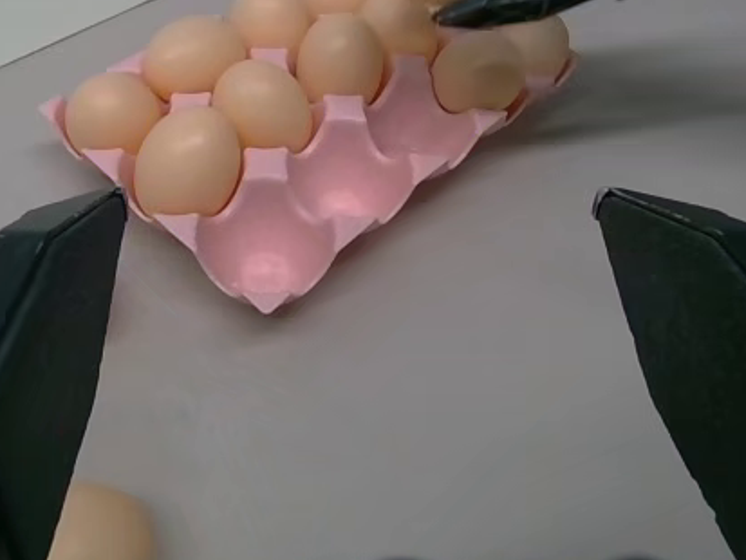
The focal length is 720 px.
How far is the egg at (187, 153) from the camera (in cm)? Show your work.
Physical span ≈ 4.0 cm
Edges: (186, 213), (189, 108)
Span in pixels = √((189 - 186)² + (213 - 108)²) = 105 px
Distance from the camera = focal length · physical span / span in pixels = 720 · 4.0 / 105 = 27.4 cm
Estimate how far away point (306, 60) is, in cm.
30.5
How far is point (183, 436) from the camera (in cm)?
21.7
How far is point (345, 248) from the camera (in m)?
0.285
